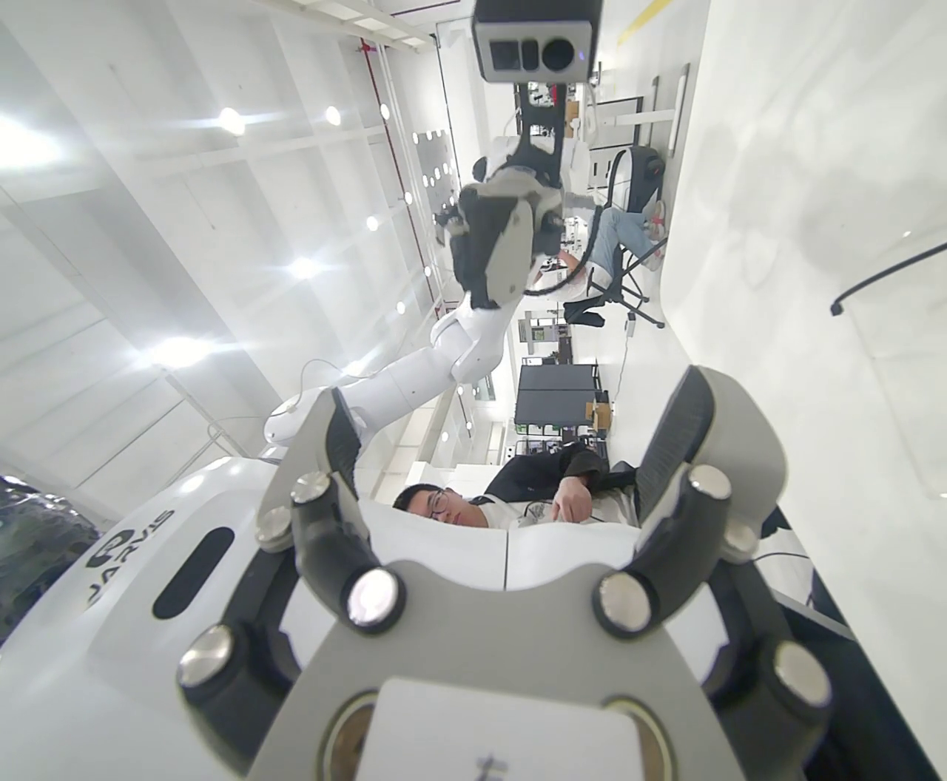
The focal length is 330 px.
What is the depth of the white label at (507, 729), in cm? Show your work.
Physical span: about 3.7 cm
Endpoints: (370, 729), (635, 729)
Span in the image = 635 - 370 = 265 px
Distance = focal length * physical span / span in the image = 330 * 3.7 / 265 = 4.6 cm
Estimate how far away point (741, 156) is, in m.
0.294
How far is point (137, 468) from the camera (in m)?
3.229
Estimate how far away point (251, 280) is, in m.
3.877
